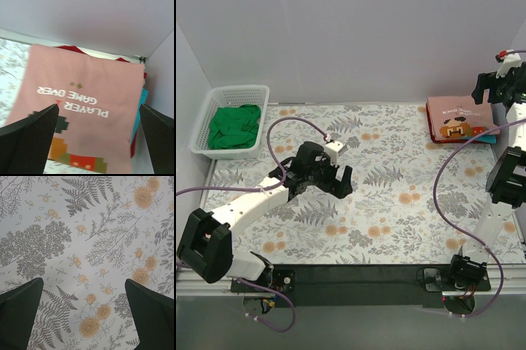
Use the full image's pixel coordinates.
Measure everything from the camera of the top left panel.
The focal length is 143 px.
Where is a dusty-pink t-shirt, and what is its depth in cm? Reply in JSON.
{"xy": [89, 87], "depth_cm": 27.4}
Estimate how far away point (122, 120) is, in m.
0.27
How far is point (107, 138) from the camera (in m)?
0.25
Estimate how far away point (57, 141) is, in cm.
23.0
